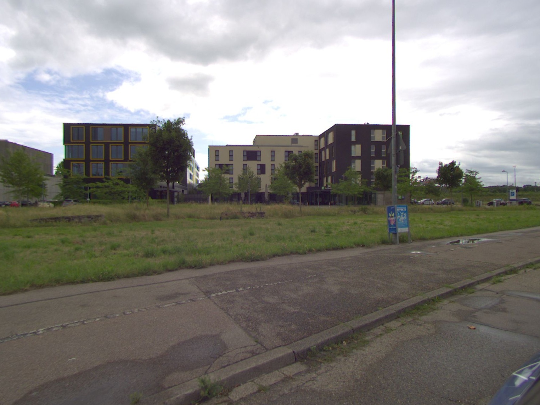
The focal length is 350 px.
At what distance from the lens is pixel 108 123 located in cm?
6644

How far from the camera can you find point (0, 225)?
1617cm

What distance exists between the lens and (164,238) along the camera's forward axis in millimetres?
11763

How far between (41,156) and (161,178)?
34563 mm

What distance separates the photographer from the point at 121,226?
1757 cm

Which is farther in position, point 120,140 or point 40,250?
point 120,140

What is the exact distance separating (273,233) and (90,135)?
2547 inches

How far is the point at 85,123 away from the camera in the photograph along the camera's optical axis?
6572cm

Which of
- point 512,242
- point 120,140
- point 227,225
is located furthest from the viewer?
point 120,140

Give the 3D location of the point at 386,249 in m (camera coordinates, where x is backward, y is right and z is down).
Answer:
(-10.18, 3.24, 1.28)

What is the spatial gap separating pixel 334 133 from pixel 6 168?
58.9m

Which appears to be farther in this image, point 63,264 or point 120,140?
point 120,140

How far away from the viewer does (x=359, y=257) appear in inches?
348

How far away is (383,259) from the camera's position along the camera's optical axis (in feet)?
28.5

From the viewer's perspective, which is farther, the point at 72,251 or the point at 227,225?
the point at 227,225

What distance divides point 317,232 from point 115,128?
63.4 meters

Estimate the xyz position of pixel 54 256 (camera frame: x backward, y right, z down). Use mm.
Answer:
(-8168, -5251, 1262)

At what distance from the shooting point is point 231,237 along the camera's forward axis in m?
12.3

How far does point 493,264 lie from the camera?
8.33 m

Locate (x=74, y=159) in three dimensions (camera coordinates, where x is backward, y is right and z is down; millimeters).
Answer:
(-65536, -38009, -8111)

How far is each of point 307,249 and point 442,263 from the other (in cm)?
310

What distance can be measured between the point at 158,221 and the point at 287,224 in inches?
290

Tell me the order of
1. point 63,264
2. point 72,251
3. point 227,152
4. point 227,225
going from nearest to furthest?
point 63,264, point 72,251, point 227,225, point 227,152
